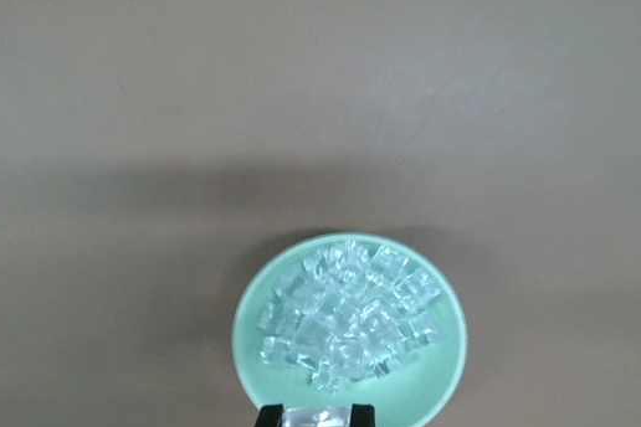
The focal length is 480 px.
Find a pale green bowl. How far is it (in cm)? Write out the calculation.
Location: (410, 396)
Edge pixels: (243, 297), (462, 366)
Size in pixels = sqrt((462 - 243)**2 + (366 - 297)**2) = 230 px
Real size ~ 13.4 cm
Distance from the camera = focal length * real size / size in pixels = 480 * 13.4 / 230 = 28.0 cm
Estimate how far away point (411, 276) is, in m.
0.28
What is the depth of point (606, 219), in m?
0.32
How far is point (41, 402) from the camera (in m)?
0.35
